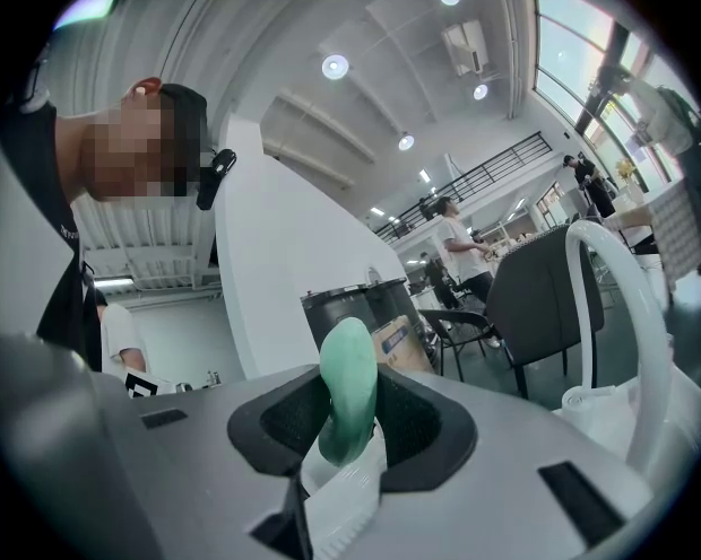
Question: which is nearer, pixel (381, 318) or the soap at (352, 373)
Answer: soap at (352, 373)

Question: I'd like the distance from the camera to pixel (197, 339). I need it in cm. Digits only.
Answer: 230.3

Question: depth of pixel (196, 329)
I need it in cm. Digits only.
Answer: 237.9

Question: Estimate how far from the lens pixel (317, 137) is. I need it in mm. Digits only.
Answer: 3928

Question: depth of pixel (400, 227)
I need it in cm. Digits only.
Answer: 562.7

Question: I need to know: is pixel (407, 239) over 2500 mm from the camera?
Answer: Yes

